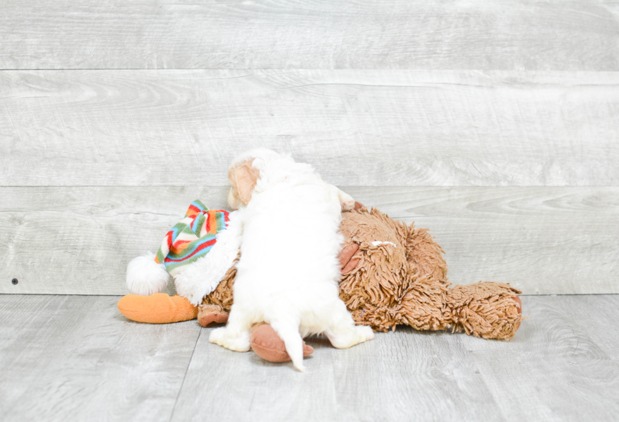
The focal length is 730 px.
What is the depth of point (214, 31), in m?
0.881
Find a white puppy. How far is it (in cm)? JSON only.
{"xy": [287, 256], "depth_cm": 76.2}
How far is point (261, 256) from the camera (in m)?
0.768
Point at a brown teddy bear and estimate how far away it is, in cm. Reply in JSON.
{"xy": [367, 291], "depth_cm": 80.2}
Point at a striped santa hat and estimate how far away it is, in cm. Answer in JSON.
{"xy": [177, 249], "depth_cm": 82.9}
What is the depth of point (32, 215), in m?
0.909
